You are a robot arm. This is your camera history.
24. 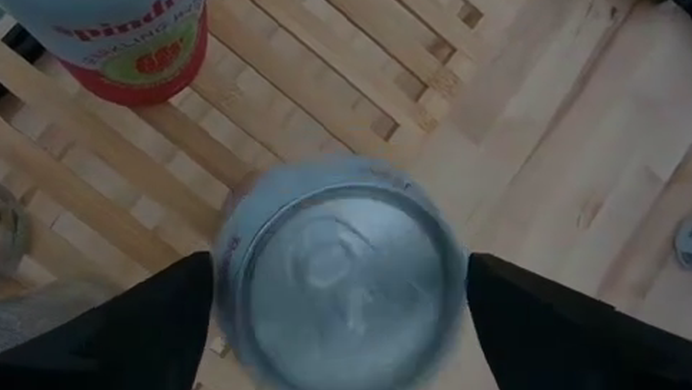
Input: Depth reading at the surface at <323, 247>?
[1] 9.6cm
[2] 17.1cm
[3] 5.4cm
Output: 1
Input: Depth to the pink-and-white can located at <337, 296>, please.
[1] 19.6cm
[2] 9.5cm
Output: 2
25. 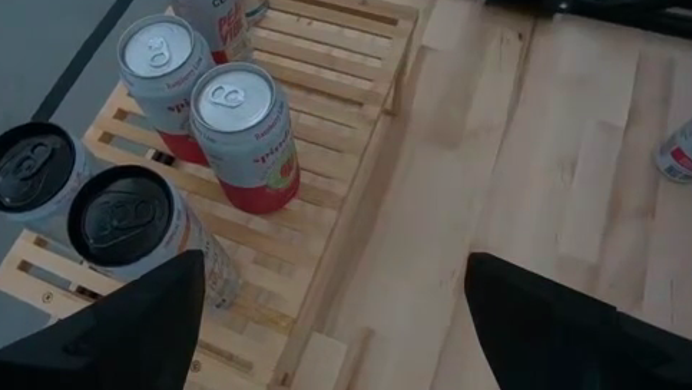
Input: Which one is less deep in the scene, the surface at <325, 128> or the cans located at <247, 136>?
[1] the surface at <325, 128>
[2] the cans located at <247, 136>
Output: 2
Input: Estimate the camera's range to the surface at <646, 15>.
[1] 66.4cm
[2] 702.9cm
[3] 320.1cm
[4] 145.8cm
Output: 1
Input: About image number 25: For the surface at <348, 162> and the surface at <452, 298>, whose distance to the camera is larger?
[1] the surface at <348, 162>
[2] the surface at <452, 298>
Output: 2
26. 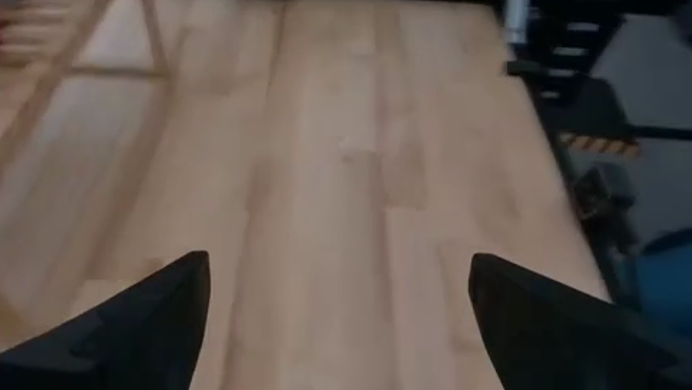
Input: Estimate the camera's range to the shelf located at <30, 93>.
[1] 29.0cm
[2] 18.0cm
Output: 1
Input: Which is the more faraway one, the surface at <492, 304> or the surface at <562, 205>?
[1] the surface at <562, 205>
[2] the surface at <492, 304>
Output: 1
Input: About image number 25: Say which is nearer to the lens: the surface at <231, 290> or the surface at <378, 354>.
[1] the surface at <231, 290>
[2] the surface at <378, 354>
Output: 1
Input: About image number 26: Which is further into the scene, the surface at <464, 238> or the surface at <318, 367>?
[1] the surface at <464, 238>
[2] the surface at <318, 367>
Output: 1
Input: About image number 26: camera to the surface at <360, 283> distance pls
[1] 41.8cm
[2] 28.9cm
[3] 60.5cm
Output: 1
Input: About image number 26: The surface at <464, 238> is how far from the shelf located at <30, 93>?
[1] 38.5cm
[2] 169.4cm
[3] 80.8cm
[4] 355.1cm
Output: 1
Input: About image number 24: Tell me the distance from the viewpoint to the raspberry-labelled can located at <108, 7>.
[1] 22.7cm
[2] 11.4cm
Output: 2
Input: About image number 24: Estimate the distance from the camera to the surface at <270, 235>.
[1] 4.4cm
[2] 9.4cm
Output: 2
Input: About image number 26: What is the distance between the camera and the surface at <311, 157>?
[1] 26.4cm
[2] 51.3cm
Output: 2
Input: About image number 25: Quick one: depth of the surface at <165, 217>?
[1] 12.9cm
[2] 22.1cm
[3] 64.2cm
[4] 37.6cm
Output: 2
